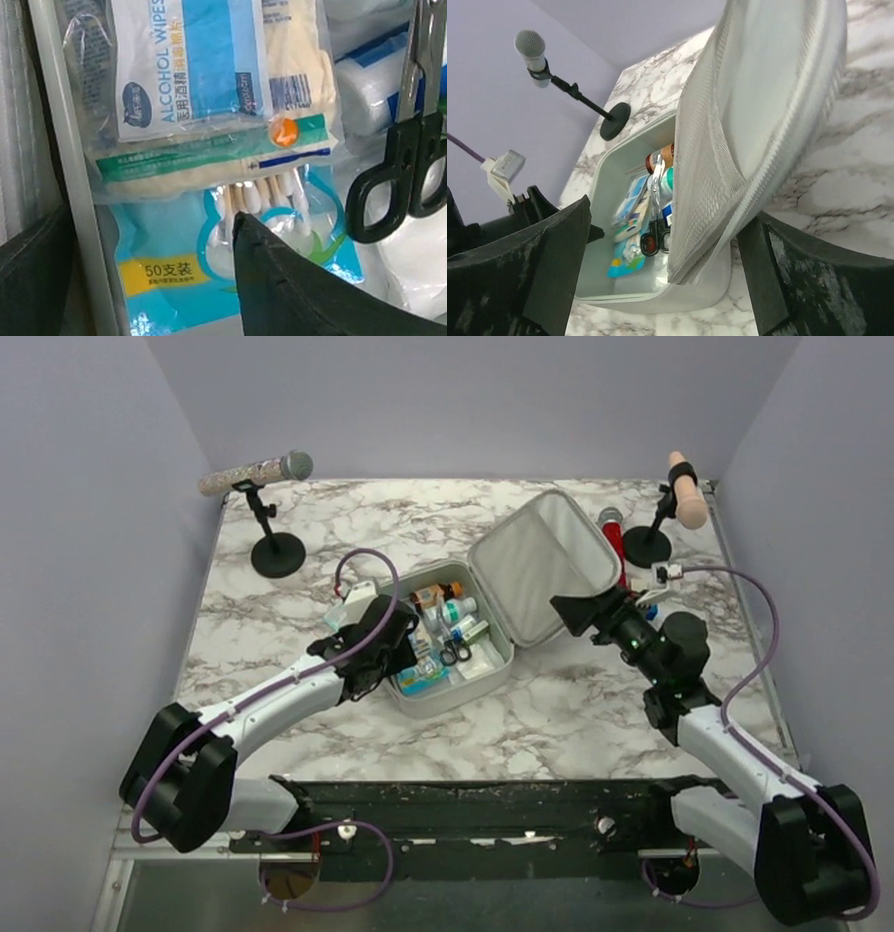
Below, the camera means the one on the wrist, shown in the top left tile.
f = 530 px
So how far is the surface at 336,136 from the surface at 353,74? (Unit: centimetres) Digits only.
2.5
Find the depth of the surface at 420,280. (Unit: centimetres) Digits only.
23.7
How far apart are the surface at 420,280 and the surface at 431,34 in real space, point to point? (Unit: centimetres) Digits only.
10.7
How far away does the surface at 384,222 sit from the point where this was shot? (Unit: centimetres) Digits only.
21.0
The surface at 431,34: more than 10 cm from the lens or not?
Yes
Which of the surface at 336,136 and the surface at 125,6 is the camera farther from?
surface at 336,136
